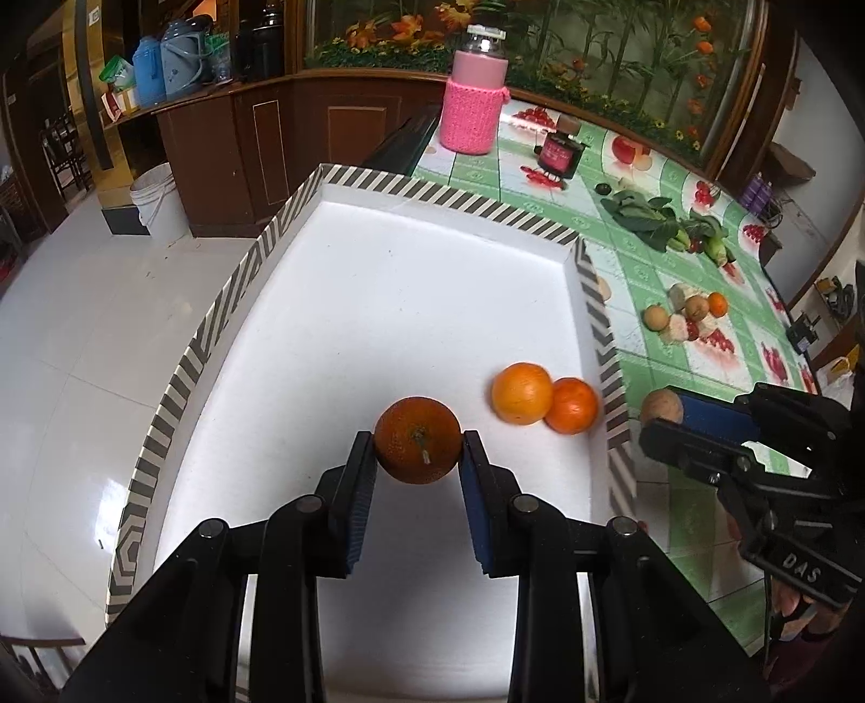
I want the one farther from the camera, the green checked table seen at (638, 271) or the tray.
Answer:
The green checked table.
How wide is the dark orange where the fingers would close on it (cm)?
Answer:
About 3.1 cm.
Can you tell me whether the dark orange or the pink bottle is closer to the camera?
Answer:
The dark orange.
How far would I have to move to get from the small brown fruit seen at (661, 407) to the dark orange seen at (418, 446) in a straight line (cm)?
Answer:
About 10.3 cm.
